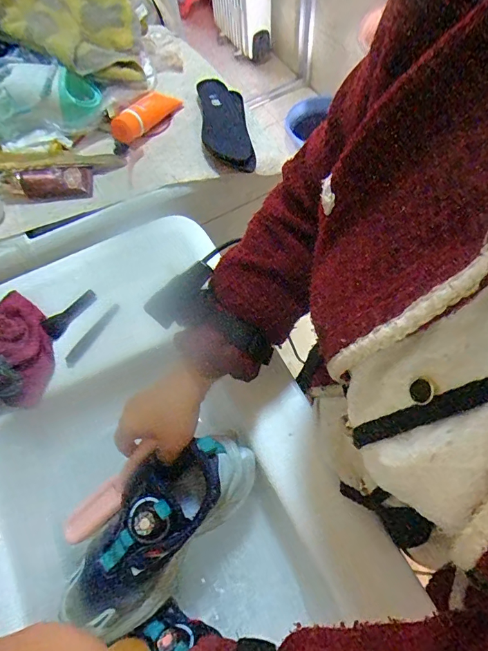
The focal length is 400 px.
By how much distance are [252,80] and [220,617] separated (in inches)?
94.88

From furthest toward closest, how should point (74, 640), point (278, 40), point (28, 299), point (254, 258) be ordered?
1. point (278, 40)
2. point (28, 299)
3. point (254, 258)
4. point (74, 640)

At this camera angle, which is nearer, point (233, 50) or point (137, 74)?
point (137, 74)

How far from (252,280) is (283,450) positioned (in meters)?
0.19

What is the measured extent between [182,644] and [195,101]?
2.479 ft

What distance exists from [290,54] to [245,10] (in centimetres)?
31.9

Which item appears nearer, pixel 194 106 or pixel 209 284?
pixel 209 284

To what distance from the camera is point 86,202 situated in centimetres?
56.9

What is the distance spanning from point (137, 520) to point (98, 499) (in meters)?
0.11

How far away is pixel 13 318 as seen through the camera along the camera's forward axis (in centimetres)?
49.4

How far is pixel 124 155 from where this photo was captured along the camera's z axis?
610mm

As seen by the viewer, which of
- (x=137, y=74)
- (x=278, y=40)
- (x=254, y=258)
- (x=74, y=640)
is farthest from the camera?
(x=278, y=40)

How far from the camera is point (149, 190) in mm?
579

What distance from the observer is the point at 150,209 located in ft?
1.90

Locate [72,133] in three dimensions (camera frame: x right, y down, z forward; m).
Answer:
(-0.258, -0.289, 0.602)

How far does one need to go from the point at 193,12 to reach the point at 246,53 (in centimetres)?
37.2

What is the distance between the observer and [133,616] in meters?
0.39

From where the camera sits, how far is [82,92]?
0.61 m

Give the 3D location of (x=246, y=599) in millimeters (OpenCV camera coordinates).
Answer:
(3, 319, 465)

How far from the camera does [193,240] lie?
0.57 m

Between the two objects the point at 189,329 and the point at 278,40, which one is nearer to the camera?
the point at 189,329

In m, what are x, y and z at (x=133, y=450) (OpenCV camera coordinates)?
(-0.119, 0.134, 0.428)

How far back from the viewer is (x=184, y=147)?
62.1cm
